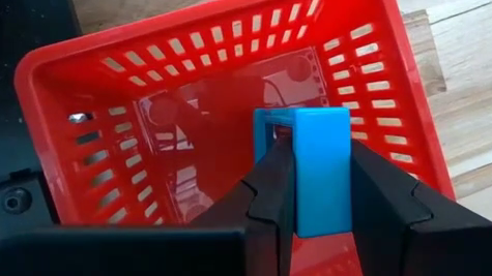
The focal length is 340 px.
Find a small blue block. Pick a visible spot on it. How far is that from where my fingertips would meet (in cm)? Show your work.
Where the fingertips would meet: at (315, 154), depth ~ 11.0 cm
Small blue block: at (319, 125), depth ~ 8.8 cm
Ahead = object depth - fingertip depth = 8.8 - 11.0 = -2.2 cm
Right of the fingertips ~ -0.1 cm
Down from the fingertips ~ -1.1 cm
Distance = sqrt(ahead**2 + right**2 + down**2) = sqrt((-2.2)**2 + (-0.1)**2 + (-1.1)**2) = 2.5 cm
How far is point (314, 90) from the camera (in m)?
0.160
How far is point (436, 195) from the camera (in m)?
0.067
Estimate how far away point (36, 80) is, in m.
0.092
